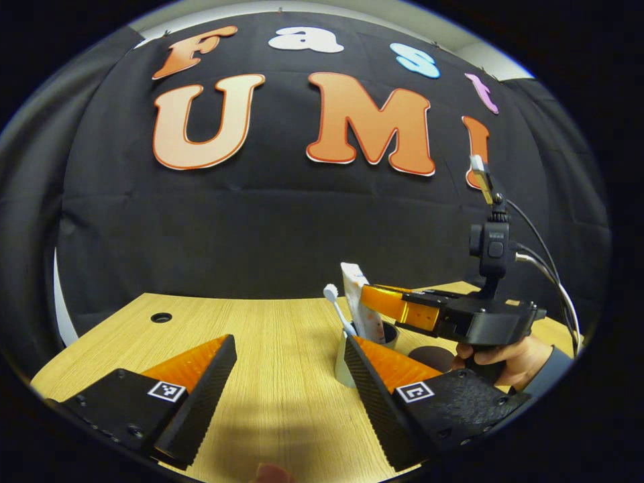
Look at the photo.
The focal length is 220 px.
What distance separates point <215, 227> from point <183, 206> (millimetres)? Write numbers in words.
One hundred ten millimetres.
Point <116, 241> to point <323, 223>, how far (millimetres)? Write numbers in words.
Six hundred thirteen millimetres.
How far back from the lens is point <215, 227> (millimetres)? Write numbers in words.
Four hundred ninety-five millimetres.
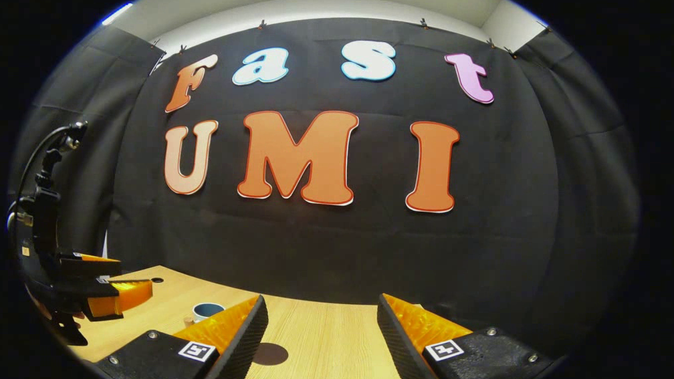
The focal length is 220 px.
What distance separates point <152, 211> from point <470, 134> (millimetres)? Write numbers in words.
One thousand two hundred sixty-two millimetres.
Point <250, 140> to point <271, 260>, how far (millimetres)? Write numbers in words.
Four hundred forty-one millimetres.
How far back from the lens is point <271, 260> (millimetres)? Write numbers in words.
Six hundred twenty-nine millimetres.
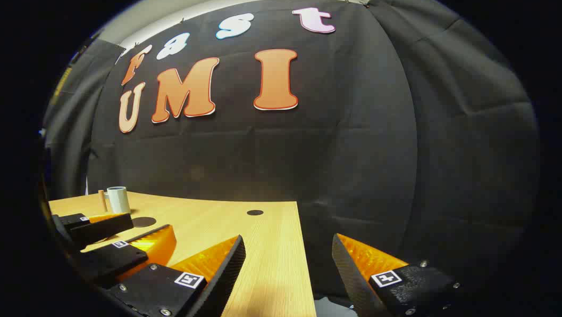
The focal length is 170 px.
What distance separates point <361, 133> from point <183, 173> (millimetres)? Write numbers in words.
Seven hundred thirty-eight millimetres.
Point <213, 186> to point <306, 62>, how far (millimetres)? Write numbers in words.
Six hundred sixty-eight millimetres.
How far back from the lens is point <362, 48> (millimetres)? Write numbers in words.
Five hundred twenty-two millimetres.
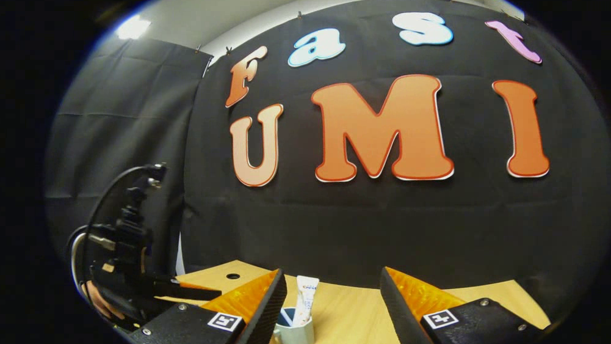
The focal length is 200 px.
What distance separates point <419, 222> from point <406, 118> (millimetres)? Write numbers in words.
Two hundred ninety-two millimetres.
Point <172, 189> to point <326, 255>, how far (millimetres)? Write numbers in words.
Seven hundred seventy-eight millimetres.
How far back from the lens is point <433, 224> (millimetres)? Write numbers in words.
Three hundred eighty-three millimetres.
